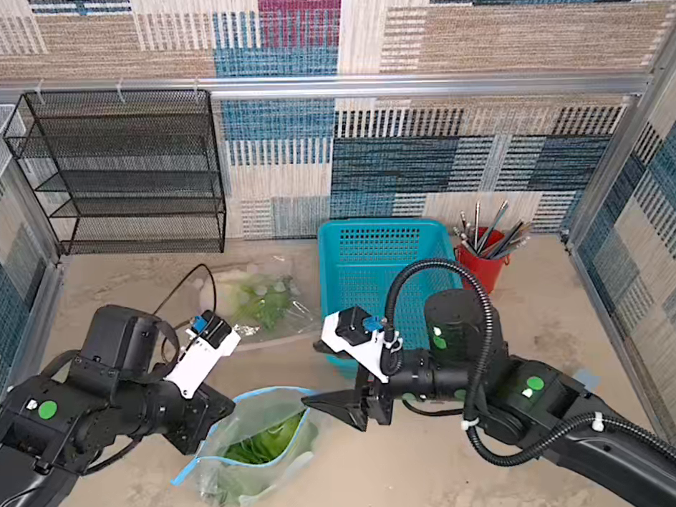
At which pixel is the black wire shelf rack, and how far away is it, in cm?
(103, 167), 110.9 cm
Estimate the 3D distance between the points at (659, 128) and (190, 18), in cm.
84.1
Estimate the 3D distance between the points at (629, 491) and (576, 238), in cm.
90.3
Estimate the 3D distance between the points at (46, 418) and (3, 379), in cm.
72.1
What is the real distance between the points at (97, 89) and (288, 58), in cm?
33.0
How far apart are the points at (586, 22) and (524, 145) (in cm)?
25.1
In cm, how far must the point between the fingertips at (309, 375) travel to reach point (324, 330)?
10.9
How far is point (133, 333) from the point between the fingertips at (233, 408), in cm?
21.1
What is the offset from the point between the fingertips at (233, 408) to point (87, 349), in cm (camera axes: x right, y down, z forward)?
-11.5, -9.2, -17.7
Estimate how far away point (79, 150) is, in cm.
107.9
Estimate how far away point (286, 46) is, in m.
0.922
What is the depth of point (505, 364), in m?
0.560
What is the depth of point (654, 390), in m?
1.013
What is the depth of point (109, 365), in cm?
49.8
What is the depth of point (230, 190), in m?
1.162
